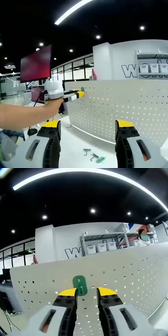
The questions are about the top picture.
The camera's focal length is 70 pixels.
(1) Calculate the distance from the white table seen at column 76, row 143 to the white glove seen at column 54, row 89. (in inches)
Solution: Approximately 14.0 in.
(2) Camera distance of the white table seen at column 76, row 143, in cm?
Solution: Approximately 34.4 cm.
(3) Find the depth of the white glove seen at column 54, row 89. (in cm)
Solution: Approximately 27.2 cm.
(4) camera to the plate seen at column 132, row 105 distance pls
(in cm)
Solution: Approximately 24.7 cm.
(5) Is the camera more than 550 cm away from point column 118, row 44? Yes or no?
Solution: No.
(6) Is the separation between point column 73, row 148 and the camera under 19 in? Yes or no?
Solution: Yes.
